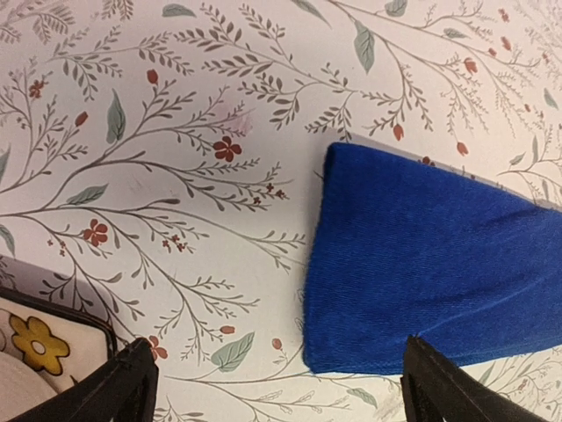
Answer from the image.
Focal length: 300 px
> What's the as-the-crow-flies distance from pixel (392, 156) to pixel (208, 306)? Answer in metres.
0.141 metres
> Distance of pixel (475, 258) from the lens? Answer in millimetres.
183 millimetres
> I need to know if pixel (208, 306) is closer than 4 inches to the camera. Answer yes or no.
No
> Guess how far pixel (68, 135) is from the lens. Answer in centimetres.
14.7 centimetres
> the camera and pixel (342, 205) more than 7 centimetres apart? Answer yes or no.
Yes
